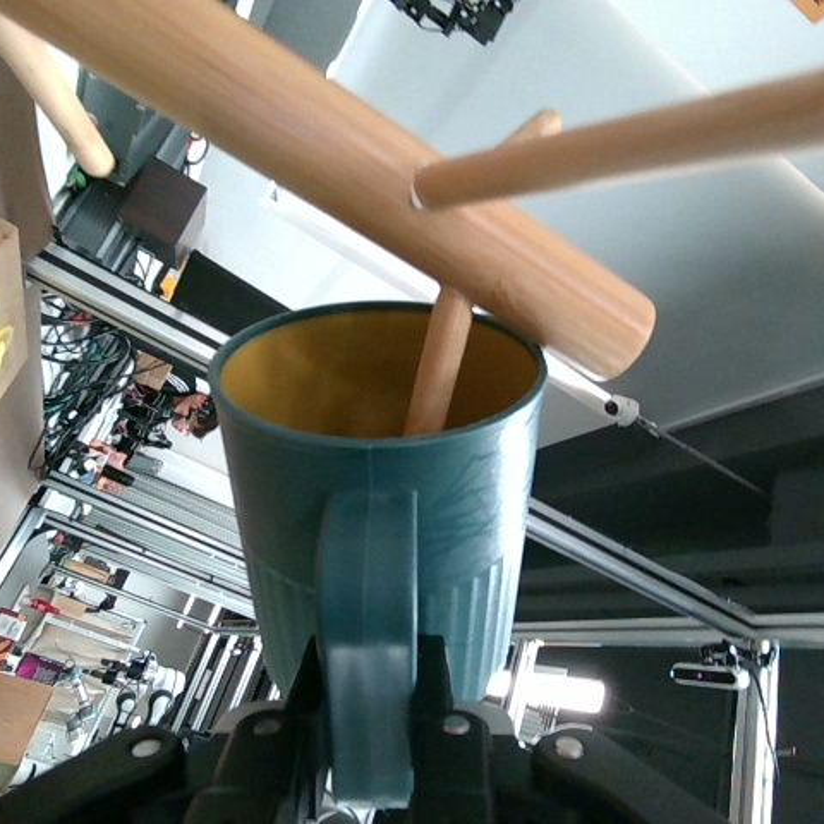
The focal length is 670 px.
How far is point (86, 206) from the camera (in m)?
0.76
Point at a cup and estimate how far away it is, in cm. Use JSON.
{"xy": [383, 536], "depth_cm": 11.0}
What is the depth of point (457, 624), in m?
0.14
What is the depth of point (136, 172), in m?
0.73
